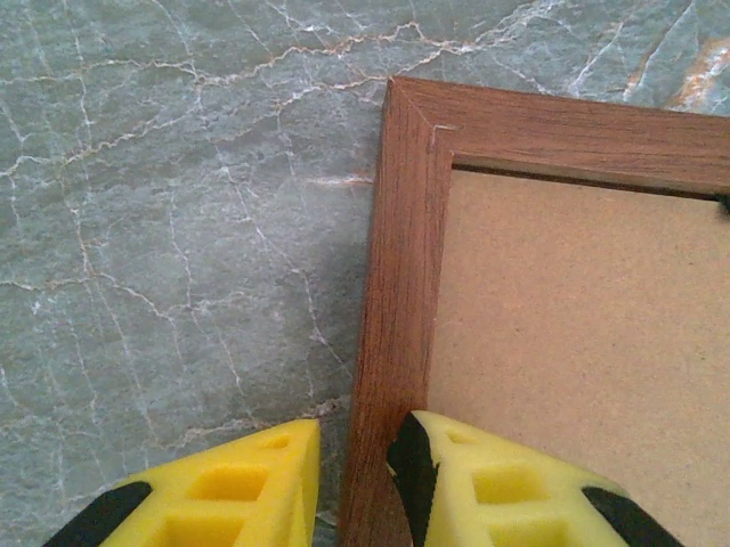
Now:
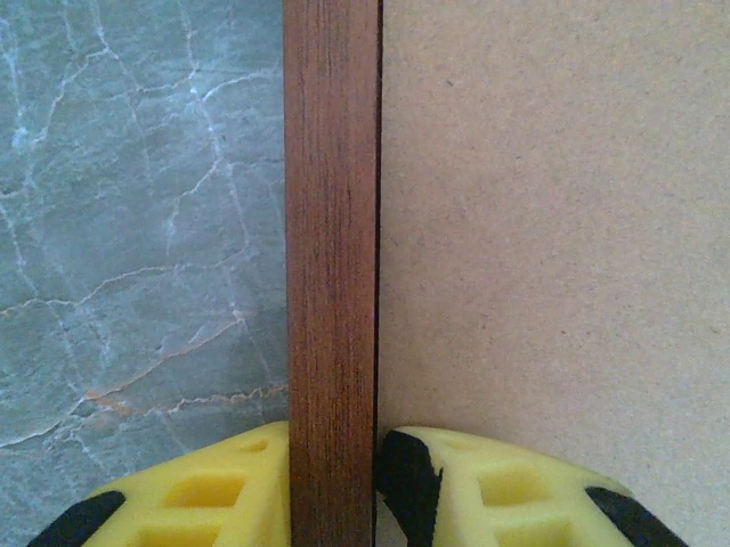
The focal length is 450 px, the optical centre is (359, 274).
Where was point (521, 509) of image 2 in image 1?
on the gripper
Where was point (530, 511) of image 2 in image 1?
on the gripper
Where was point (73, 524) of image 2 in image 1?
on the gripper
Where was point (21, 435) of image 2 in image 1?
out of view
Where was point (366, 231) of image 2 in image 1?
moved
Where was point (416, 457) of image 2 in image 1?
on the gripper
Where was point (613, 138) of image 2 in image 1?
out of view
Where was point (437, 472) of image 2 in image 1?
on the gripper
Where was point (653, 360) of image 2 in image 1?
out of view
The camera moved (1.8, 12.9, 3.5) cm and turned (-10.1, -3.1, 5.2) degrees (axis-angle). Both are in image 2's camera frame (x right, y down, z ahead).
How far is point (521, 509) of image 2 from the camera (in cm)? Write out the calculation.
In image 1: it moves with the camera, so can't triangulate
Depth by eye ≈ 5.8 cm
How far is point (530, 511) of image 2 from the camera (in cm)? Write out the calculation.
In image 1: it moves with the camera, so can't triangulate
Depth by eye ≈ 5.8 cm
